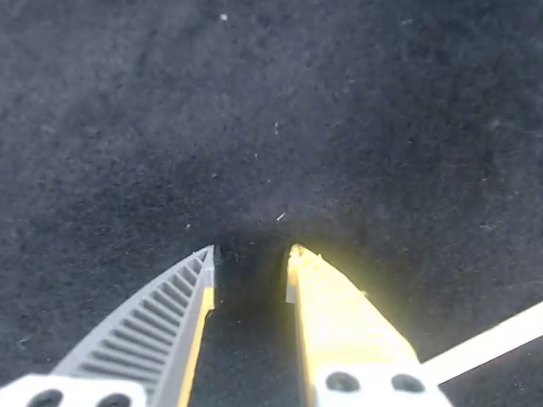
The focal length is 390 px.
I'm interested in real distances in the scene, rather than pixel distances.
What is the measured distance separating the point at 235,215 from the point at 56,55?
0.065m

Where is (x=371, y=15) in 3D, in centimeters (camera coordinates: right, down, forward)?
(2.4, -4.6, 9.7)

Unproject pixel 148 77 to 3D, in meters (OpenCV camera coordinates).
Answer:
(-0.033, -0.034, 0.106)

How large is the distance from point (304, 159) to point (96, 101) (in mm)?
61

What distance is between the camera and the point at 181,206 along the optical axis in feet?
0.401

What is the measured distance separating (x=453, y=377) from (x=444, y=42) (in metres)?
0.117

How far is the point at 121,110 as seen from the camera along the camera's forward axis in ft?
0.358

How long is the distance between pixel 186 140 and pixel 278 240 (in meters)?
0.044

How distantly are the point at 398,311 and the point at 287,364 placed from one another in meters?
0.047

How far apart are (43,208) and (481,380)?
0.529 ft

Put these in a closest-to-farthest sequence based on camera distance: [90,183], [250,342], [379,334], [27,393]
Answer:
[27,393] → [379,334] → [90,183] → [250,342]

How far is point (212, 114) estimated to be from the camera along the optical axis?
0.111 m

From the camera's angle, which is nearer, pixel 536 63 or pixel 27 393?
pixel 27 393

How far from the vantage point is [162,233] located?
12.5cm

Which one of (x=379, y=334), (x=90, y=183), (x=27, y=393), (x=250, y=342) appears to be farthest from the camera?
(x=250, y=342)

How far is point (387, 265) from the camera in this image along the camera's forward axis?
0.427ft

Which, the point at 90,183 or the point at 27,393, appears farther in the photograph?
the point at 90,183

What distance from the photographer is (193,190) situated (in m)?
0.121

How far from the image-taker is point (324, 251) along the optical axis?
0.432ft

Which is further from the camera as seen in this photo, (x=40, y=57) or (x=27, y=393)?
(x=40, y=57)

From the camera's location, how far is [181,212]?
4.83 inches

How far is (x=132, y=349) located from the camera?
0.083 metres

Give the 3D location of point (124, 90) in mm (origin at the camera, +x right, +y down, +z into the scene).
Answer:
(-40, -31, 107)
